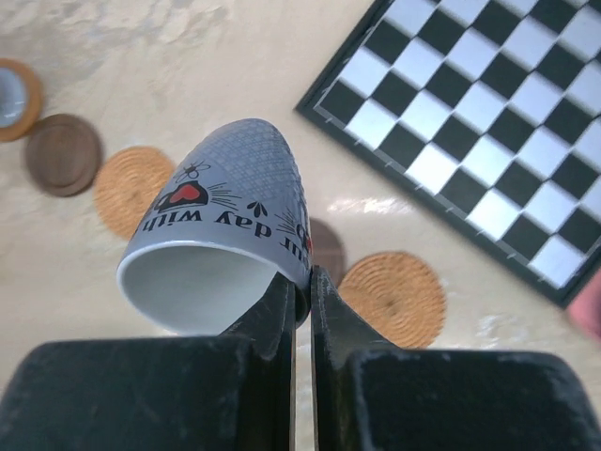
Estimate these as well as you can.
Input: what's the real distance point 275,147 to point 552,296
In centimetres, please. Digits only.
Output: 31.6
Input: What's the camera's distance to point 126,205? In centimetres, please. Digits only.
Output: 38.9
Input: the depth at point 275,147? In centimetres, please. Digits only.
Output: 15.3
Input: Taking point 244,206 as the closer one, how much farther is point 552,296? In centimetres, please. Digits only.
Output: 21.7
